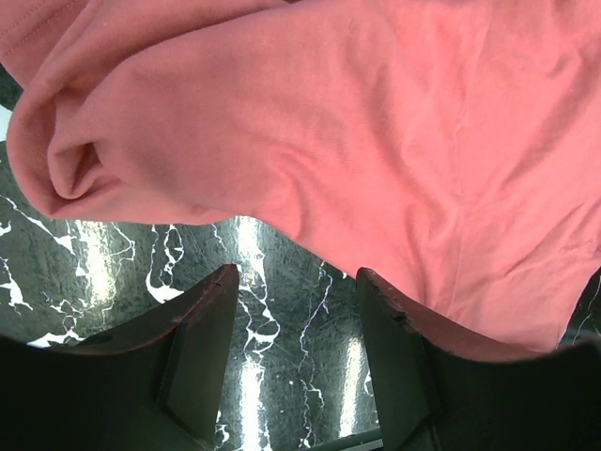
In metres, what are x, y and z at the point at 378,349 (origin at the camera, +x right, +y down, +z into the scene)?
(0.024, 0.038, 0.114)

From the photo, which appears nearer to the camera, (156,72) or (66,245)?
(156,72)

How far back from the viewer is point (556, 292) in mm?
375

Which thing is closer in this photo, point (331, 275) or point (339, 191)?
point (339, 191)

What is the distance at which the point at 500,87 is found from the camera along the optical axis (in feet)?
0.884

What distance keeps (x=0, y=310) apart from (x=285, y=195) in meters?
0.180

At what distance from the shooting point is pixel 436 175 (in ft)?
0.859

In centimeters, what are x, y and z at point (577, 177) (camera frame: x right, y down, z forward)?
(25.0, -4.7, 32.8)

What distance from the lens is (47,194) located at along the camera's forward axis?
161mm

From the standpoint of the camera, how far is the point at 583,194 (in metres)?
0.340

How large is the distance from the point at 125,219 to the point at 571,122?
13.72 inches

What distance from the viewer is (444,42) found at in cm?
23.9

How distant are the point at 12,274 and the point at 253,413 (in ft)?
0.659

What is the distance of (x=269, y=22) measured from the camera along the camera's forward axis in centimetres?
17.7

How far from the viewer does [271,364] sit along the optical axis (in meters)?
0.290

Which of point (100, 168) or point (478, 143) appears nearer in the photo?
point (100, 168)

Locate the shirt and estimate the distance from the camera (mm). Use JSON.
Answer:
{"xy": [329, 123], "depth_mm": 222}

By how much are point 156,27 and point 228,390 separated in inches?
9.79
